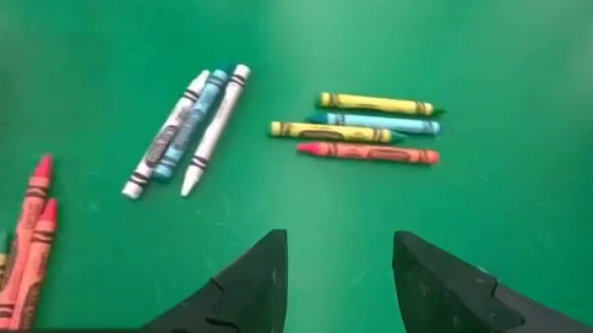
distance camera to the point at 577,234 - 26.4 cm
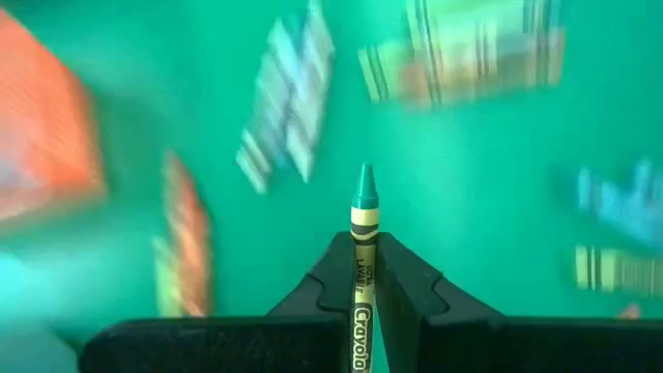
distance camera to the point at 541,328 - 3.5 cm
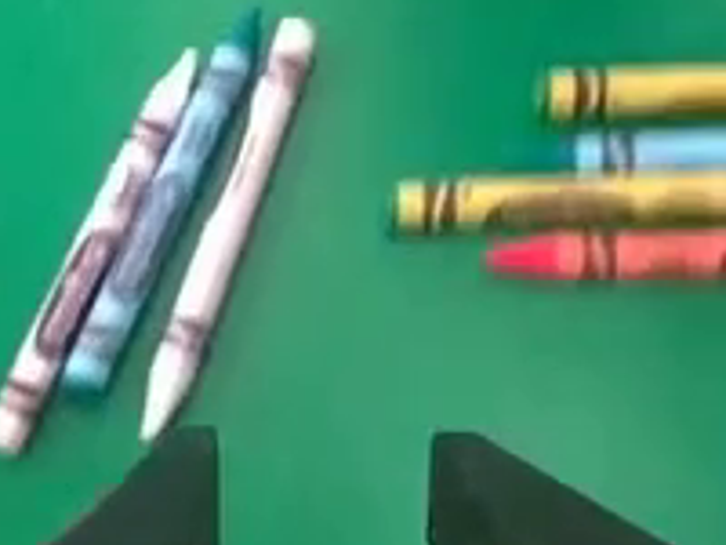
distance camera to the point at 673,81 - 24.7 cm
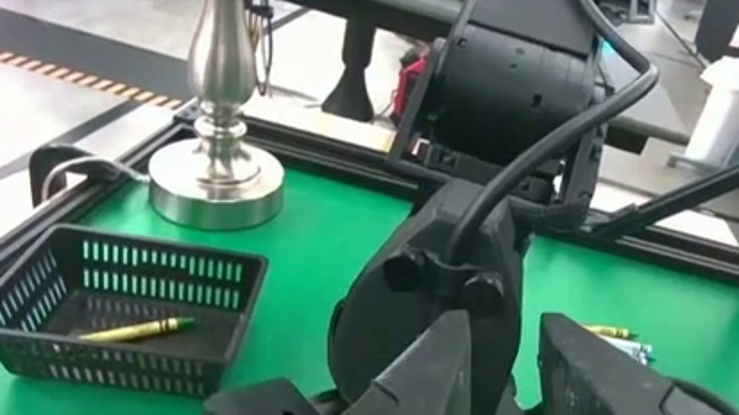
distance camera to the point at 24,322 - 42.0 cm
